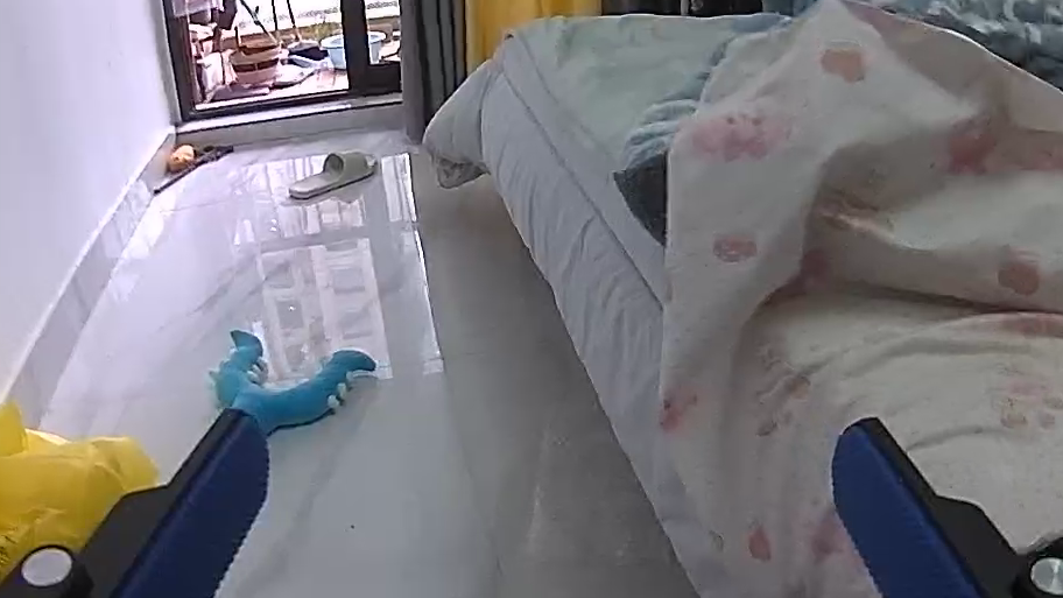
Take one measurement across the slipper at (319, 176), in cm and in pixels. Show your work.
True span ≈ 22.8 cm
Opposite edges: (289, 188), (372, 157)
Span in pixels = √((372 - 289)² + (188 - 157)²) = 89 px
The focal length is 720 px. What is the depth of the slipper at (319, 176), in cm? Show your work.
Distance from the camera = focal length · true span / span in pixels = 720 · 22.8 / 89 = 184.4 cm
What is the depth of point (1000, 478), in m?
0.282
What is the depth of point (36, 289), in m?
1.017
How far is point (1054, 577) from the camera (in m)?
0.068
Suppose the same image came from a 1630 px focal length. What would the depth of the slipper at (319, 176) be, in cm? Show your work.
Distance from the camera = focal length · true span / span in pixels = 1630 · 22.8 / 89 = 417.6 cm
